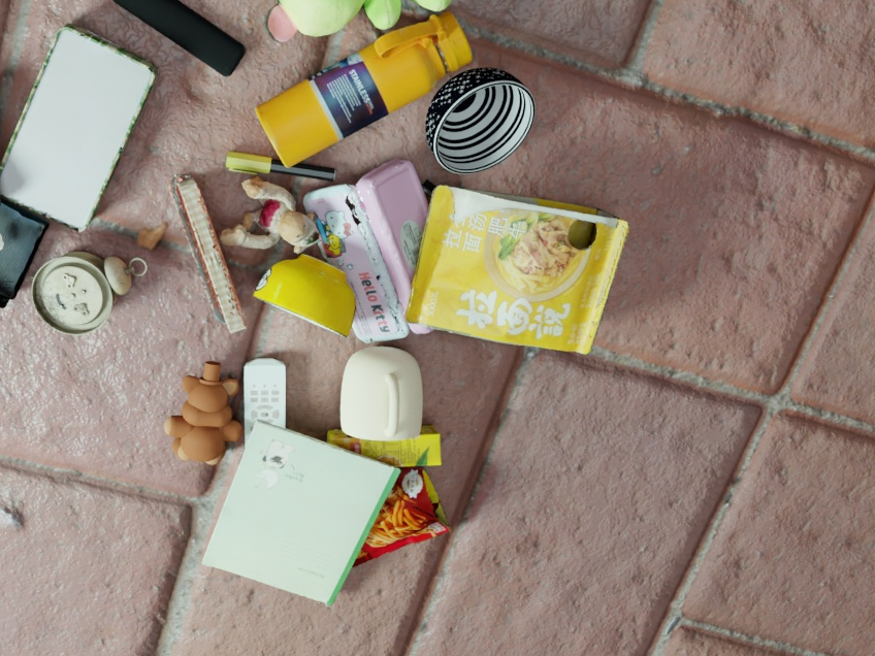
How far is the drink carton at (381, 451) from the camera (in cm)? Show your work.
Edge pixels: (327, 442), (440, 436)
True span across the view ≈ 13.8 cm
Span in the image = √((440 - 327)² + (442 - 436)²) = 113 px
Focal length ≈ 950 px
Distance from the camera = focal length · true span / span in the image = 950 · 13.8 / 113 = 116.0 cm
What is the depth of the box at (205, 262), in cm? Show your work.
Edge pixels: (181, 174), (235, 332)
True span across the view ≈ 19.0 cm
Span in the image = √((235 - 181)² + (332 - 174)²) = 167 px
Distance from the camera = focal length · true span / span in the image = 950 · 19.0 / 167 = 108.1 cm
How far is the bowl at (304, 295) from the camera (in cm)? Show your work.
Edge pixels: (262, 277), (353, 319)
True span across the view ≈ 11.4 cm
Span in the image = √((353 - 262)² + (319 - 277)²) = 100 px
Distance from the camera = focal length · true span / span in the image = 950 · 11.4 / 100 = 108.3 cm
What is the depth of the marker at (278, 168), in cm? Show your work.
Edge pixels: (225, 160), (335, 176)
True span across the view ≈ 12.6 cm
Span in the image = √((335 - 225)² + (176 - 160)²) = 111 px
Distance from the camera = focal length · true span / span in the image = 950 · 12.6 / 111 = 107.8 cm
